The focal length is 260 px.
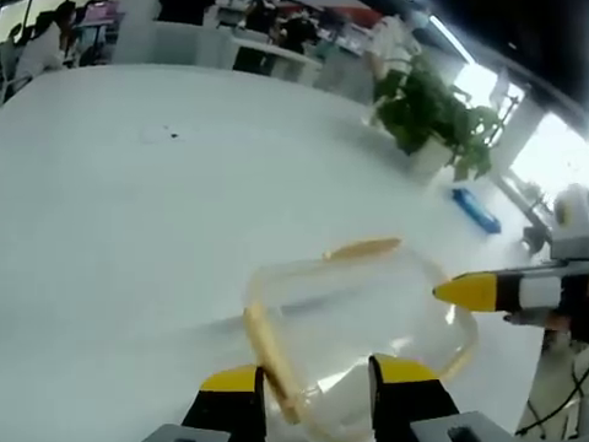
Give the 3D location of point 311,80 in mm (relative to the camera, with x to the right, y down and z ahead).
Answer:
(128, -1339, 2224)

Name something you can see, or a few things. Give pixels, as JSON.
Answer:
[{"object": "white worktop", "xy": [80, 228]}]

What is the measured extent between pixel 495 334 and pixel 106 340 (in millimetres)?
448

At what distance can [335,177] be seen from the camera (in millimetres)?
425

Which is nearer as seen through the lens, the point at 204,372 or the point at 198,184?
the point at 204,372

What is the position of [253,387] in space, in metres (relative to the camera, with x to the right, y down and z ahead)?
(-0.016, 0.059, 0.080)

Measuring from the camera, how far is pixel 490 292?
0.468ft

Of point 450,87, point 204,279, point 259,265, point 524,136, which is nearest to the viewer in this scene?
point 204,279

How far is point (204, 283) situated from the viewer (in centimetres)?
19.9

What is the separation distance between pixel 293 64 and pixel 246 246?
2.541 m

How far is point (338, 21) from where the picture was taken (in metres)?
2.627

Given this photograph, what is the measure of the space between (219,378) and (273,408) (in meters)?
0.084

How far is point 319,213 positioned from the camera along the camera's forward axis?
33.0 centimetres

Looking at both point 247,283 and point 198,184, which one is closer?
point 247,283

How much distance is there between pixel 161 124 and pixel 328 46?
3.073 meters

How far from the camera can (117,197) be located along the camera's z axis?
230 millimetres

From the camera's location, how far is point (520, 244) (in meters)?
0.659

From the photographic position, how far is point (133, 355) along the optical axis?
0.134 metres
